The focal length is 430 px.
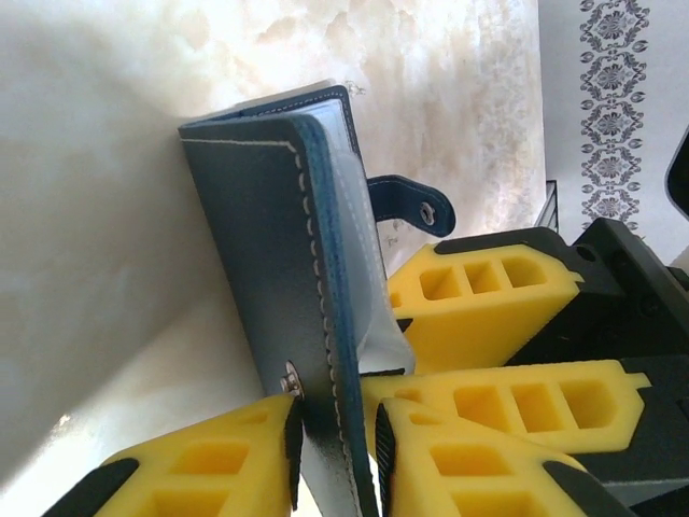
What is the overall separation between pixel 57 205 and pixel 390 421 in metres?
0.085

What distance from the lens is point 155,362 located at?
11.4cm

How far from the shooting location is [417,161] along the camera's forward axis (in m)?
0.240

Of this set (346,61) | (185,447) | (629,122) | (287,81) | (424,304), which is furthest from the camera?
(629,122)

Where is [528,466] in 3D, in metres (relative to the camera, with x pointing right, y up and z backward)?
(0.028, -0.030, -0.062)

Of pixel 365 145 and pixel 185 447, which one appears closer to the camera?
pixel 185 447

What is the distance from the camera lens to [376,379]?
0.319ft

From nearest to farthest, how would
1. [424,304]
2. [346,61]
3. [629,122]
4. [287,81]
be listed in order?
[424,304] → [287,81] → [346,61] → [629,122]

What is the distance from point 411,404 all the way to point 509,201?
1.231 feet

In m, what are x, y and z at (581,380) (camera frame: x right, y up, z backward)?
(0.054, -0.026, -0.093)

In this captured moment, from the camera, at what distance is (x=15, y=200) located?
0.284 feet

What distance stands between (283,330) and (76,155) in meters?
0.062

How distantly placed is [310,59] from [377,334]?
11.5 centimetres

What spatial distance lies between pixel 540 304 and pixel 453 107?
0.209 m

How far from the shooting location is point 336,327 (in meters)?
0.067

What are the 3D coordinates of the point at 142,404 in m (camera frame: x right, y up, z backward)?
(-0.052, -0.038, -0.111)

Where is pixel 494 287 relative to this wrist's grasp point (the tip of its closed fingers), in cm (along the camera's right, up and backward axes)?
(4.2, 2.7, -2.2)

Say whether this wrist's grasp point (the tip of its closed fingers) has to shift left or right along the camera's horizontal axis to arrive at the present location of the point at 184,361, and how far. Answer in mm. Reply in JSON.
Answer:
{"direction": "left", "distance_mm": 45}

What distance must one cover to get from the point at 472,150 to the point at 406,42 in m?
0.118

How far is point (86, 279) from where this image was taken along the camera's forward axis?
9.9 cm

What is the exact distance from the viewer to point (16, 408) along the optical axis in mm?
88

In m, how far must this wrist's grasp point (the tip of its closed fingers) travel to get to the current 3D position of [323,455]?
0.013

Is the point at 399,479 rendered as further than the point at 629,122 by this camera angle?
No

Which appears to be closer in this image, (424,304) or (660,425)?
(660,425)

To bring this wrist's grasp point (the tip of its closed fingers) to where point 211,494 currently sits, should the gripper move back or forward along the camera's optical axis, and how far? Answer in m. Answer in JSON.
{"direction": "back", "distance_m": 0.036}

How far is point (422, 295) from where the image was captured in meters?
0.114

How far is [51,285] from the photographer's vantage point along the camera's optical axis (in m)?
0.092
